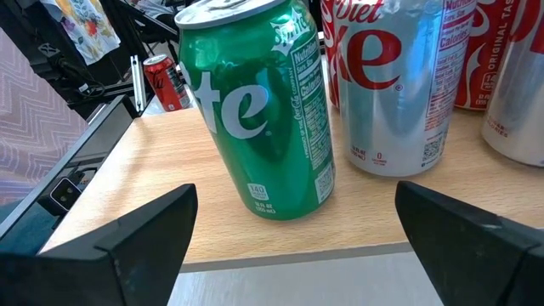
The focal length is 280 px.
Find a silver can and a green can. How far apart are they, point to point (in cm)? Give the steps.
Silver can: pixel (401, 37), depth: about 12.4 cm
Green can: pixel (250, 55), depth: about 10.8 cm
Offset across the image: about 6.9 cm
Depth offset = 12.4 - 10.8 = 1.6 cm
Distance = sqrt(offset across the image^2 + depth offset^2) = sqrt(6.9^2 + 1.6^2) = 7.1 cm
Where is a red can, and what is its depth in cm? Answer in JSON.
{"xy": [484, 48], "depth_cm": 17.6}
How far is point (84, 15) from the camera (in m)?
2.747
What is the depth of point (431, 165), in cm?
17.7
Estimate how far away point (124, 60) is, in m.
3.344
